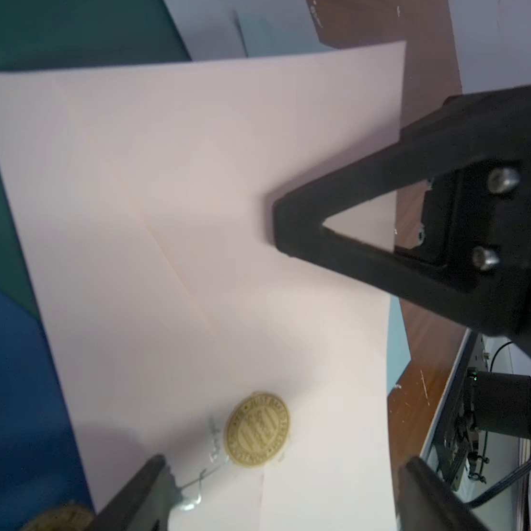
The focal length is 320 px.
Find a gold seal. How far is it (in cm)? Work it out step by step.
Location: (258, 423)
Opposite edges: (227, 452), (286, 407)
Span in pixels = sqrt((286 - 227)**2 + (452 - 407)**2) = 74 px
Actual span ~ 3.0 cm
Distance = focal length * actual span / span in pixels = 320 * 3.0 / 74 = 13.0 cm
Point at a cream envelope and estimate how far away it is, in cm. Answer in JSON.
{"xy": [149, 161], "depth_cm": 9.7}
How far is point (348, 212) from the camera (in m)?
0.104
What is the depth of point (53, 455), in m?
0.088
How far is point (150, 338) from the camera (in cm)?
10.4
